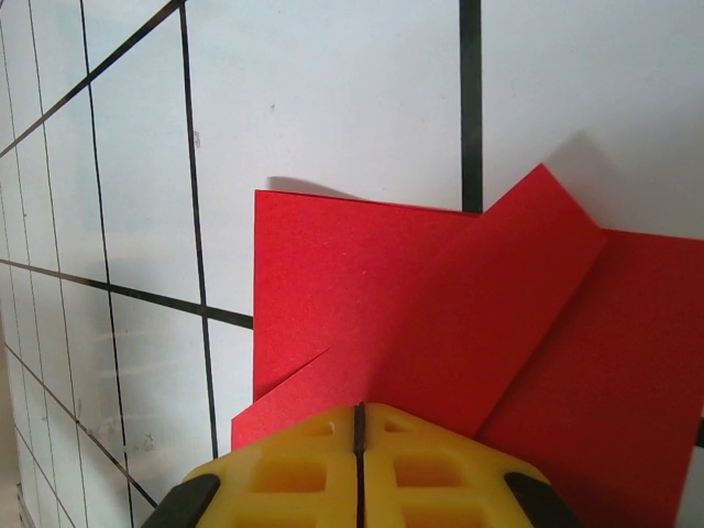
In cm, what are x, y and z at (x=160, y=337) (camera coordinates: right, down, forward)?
(-7.8, 2.8, 17.6)

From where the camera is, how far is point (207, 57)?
12.8 centimetres

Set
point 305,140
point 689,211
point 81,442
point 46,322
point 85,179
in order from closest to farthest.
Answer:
point 689,211
point 305,140
point 85,179
point 81,442
point 46,322

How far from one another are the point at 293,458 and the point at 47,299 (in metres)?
0.33

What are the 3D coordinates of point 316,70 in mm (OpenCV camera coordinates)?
(-8, -44, 97)

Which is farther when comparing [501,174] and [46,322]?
[46,322]

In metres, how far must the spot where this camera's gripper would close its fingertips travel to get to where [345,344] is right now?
0.02

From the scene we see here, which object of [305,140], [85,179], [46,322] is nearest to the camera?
[305,140]

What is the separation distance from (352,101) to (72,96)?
208 millimetres

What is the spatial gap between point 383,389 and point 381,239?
3.0cm

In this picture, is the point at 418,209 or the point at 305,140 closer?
the point at 418,209

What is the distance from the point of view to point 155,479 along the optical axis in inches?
7.76

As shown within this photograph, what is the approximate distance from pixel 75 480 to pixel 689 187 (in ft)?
1.30

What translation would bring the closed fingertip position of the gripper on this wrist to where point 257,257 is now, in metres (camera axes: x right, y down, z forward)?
(-0.027, -0.037, 0.020)

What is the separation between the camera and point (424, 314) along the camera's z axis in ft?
0.26

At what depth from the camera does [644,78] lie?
55mm

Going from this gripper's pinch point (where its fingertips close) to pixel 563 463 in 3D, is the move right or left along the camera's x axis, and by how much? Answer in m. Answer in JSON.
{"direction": "right", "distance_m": 0.030}

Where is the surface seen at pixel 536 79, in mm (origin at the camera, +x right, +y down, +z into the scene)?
(28, -28, 64)

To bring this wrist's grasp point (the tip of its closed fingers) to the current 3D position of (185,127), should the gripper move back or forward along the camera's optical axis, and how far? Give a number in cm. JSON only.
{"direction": "forward", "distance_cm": 4.9}

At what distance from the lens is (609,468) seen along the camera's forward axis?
0.06 meters

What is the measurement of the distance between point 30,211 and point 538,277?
15.16 inches

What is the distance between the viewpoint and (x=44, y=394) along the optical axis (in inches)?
14.49

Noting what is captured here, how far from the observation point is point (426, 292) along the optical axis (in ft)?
0.26

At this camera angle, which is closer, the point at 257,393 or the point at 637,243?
the point at 637,243

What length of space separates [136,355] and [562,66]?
0.654ft

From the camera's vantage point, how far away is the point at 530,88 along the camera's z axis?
6.5 centimetres

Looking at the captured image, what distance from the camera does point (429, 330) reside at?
3.07 inches
